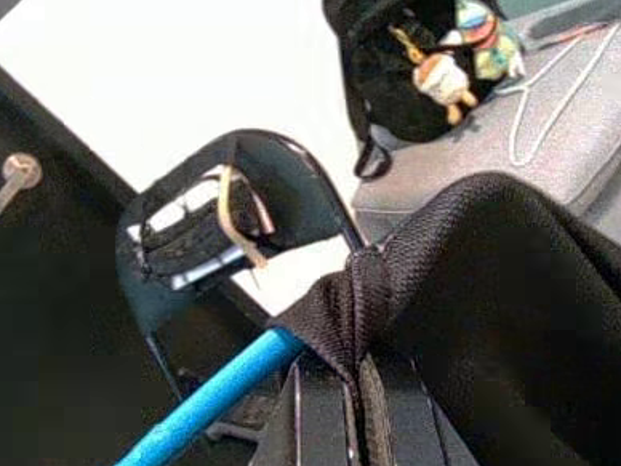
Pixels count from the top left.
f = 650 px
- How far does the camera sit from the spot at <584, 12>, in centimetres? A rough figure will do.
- 110 cm.
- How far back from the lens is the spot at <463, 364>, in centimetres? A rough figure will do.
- 11 cm.
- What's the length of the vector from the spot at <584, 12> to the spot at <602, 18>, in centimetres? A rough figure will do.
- 5 cm.
